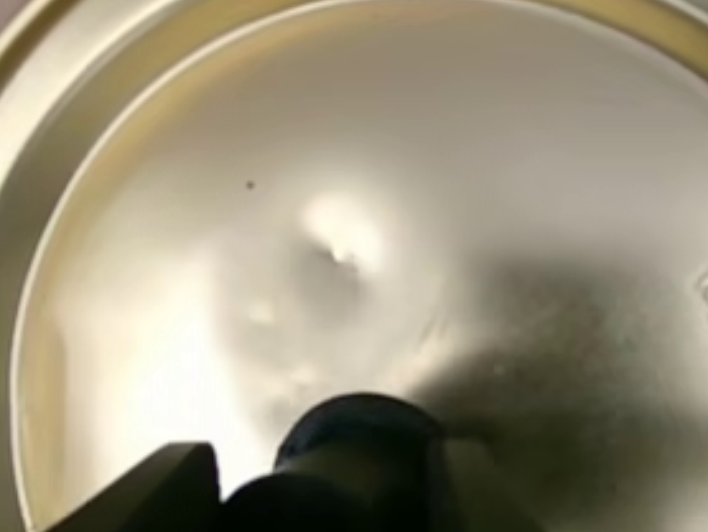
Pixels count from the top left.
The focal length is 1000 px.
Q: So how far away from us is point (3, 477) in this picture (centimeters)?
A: 16.7 cm
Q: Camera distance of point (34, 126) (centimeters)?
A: 14.7 cm
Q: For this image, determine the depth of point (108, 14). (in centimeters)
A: 13.7 cm
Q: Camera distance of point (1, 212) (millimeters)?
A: 154 mm
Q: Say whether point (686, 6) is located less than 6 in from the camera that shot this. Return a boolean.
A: true
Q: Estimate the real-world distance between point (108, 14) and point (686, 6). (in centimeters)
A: 7.6 cm
